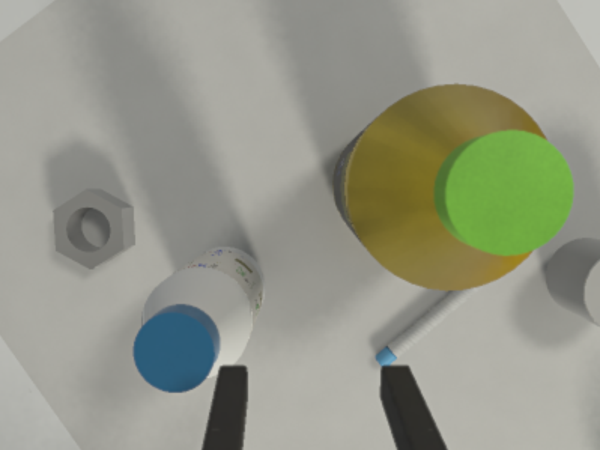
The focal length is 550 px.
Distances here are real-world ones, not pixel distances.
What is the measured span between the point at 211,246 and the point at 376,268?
96 mm

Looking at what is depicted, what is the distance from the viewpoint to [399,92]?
307 millimetres

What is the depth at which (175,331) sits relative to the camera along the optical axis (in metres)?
0.196

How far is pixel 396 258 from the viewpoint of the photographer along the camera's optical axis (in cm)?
18.2

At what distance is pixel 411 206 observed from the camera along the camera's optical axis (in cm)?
16.3

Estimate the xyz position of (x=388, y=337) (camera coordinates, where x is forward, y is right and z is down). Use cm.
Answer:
(31.9, 5.1, 6.5)

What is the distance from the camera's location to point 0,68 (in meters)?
0.310

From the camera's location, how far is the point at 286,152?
0.311 metres

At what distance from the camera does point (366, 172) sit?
180mm

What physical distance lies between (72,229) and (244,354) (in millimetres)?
121

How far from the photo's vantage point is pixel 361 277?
0.316 m

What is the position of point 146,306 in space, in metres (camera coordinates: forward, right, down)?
(0.229, -0.065, 0.034)

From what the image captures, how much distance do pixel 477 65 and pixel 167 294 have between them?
0.680 ft

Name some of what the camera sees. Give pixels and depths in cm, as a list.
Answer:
- nut (75,238): 30.5 cm
- pen (424,325): 30.9 cm
- bottle (199,319): 19.7 cm
